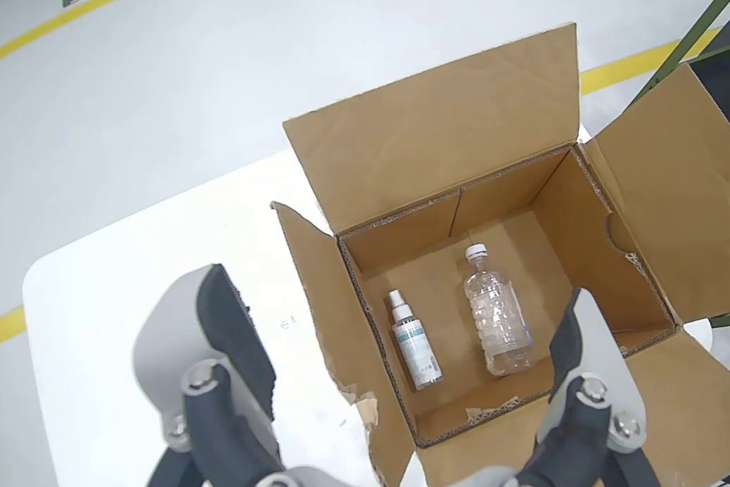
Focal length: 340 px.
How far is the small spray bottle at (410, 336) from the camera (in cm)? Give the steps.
Actual size ≈ 13.7 cm
Endpoints: (392, 291), (429, 383)
Size in pixels = √((429 − 392)² + (383 − 291)²) = 99 px
Distance from the camera = focal length × actual size / size in pixels = 340 × 13.7 / 99 = 47.1 cm
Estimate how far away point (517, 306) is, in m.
0.473
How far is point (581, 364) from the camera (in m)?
0.093
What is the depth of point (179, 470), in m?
0.078
